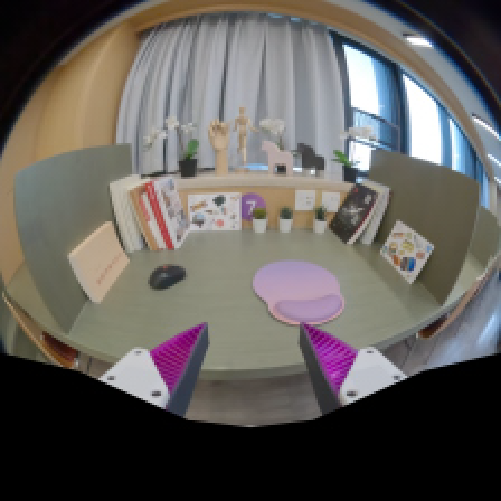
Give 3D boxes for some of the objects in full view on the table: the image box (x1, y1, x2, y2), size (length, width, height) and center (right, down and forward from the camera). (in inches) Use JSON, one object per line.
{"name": "purple mouse pad", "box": [253, 259, 344, 324], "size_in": [9.1, 8.5, 0.7], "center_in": [5.1, 3.6, 18.6]}

